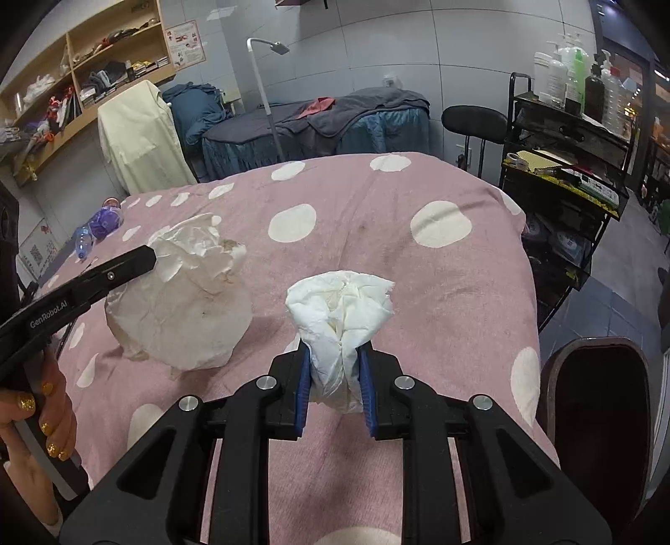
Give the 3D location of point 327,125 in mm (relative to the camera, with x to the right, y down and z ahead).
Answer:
(-27, -472, 742)

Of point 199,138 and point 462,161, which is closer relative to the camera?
point 462,161

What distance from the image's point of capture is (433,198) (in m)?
0.290

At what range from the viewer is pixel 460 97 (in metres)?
0.876

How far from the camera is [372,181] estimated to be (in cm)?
35.0

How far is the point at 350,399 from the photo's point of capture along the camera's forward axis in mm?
108

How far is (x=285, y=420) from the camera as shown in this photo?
2.57 inches

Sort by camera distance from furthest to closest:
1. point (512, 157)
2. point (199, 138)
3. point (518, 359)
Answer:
point (199, 138) → point (512, 157) → point (518, 359)

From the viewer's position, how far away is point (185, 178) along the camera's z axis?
1.292m

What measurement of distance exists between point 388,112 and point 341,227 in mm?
739

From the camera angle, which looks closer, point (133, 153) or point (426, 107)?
point (426, 107)

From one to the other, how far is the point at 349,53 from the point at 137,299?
163.2cm

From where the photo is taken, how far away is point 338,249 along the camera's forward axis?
297 millimetres

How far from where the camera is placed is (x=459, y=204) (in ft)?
0.898

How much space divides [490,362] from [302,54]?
6.640 feet

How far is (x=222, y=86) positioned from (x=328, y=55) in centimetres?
162.6

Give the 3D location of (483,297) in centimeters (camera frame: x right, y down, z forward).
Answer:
(12.5, 2.2, 19.2)
